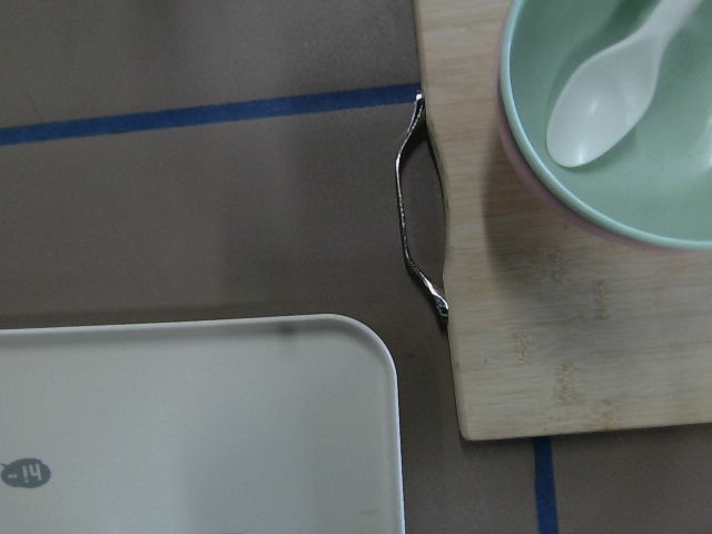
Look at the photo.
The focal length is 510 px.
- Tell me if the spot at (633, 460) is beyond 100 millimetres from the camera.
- yes
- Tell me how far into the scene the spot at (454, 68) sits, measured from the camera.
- 254 millimetres
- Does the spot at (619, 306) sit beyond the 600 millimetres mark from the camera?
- no
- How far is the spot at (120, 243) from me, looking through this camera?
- 280 millimetres
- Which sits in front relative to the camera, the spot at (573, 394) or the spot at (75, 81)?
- the spot at (573, 394)
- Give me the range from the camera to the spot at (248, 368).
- 270 millimetres
